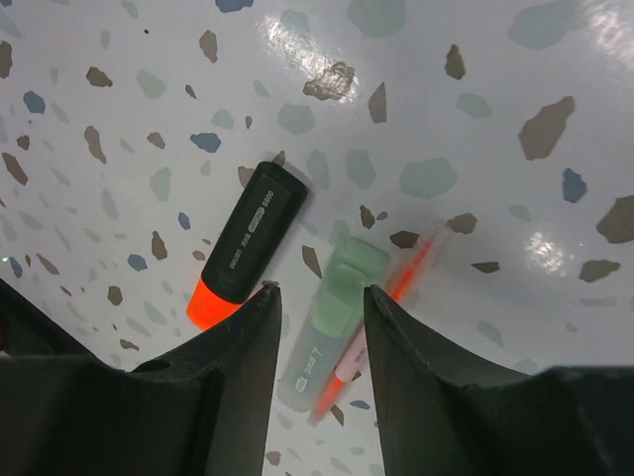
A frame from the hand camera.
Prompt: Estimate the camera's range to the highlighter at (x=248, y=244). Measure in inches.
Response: approx. 6.9 inches

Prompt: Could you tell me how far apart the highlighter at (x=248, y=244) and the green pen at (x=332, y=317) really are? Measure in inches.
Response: approx. 2.0 inches

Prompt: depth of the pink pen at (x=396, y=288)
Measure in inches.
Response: approx. 6.6 inches

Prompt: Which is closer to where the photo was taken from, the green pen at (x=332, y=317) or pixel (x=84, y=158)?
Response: the green pen at (x=332, y=317)

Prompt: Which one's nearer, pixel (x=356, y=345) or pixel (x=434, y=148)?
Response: pixel (x=434, y=148)

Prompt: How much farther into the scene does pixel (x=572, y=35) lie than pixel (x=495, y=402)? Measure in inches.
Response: approx. 2.7 inches

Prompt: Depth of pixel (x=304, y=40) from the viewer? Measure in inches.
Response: approx. 5.4 inches

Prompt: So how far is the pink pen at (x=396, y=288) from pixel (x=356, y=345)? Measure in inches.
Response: approx. 1.7 inches

